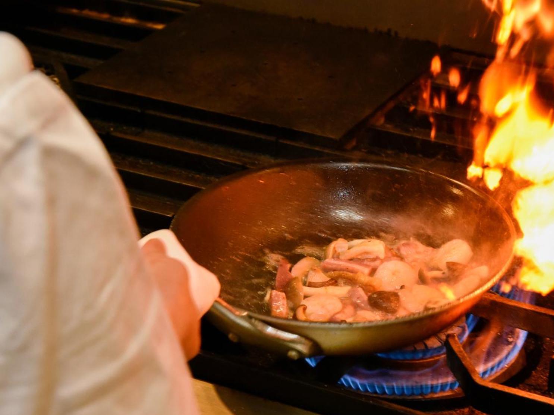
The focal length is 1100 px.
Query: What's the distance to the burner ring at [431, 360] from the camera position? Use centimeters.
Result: 91.8 cm
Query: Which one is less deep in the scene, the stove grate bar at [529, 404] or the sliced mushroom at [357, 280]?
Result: The stove grate bar
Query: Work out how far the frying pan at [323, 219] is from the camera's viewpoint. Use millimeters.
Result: 1083 mm
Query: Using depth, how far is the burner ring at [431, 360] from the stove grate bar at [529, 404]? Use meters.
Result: 0.108 m
